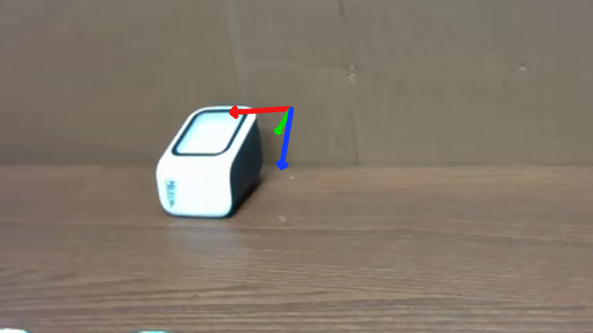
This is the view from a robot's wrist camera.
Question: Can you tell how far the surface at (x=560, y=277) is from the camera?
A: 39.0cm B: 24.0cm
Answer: A: 39.0cm

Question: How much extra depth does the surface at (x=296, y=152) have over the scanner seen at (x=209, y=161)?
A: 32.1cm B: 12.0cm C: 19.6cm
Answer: B: 12.0cm

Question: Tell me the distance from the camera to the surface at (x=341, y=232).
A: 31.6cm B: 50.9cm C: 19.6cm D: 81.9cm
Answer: B: 50.9cm

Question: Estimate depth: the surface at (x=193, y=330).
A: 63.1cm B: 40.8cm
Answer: B: 40.8cm

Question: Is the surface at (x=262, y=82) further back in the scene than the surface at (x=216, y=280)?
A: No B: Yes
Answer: B: Yes

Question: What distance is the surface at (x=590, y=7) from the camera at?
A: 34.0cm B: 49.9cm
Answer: B: 49.9cm

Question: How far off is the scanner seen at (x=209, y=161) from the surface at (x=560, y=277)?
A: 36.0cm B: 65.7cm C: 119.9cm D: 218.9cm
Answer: A: 36.0cm

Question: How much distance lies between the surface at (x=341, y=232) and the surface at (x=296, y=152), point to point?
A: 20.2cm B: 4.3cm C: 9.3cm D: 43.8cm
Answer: A: 20.2cm

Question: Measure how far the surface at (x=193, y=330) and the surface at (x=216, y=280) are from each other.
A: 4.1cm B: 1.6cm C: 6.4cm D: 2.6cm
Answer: C: 6.4cm

